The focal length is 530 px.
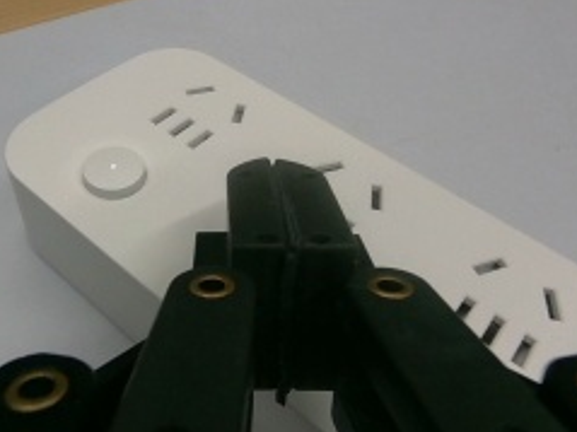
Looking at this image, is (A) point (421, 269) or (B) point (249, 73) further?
(B) point (249, 73)

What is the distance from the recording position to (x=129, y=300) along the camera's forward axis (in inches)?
4.42

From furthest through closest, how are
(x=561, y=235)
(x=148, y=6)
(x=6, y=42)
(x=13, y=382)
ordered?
(x=148, y=6), (x=6, y=42), (x=561, y=235), (x=13, y=382)

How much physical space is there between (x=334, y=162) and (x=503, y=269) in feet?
0.147

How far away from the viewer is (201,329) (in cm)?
6.5

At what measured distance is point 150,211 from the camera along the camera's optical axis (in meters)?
0.114

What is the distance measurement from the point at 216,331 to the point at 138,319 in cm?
5.6

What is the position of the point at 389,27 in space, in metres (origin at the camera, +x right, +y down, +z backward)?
(0.045, -0.085, -0.246)

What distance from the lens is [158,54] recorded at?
5.91 inches

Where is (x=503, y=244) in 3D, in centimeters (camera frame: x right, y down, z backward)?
(4.7, 0.7, -12.2)

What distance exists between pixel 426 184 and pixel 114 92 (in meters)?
0.083

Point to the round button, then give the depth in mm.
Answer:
(114,170), 117 mm

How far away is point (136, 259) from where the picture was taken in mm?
105

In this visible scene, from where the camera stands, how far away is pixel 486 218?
12.7 cm

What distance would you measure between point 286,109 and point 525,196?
0.093m

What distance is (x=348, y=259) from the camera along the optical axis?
0.267ft

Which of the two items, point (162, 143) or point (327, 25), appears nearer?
point (162, 143)

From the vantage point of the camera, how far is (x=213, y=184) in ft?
0.397
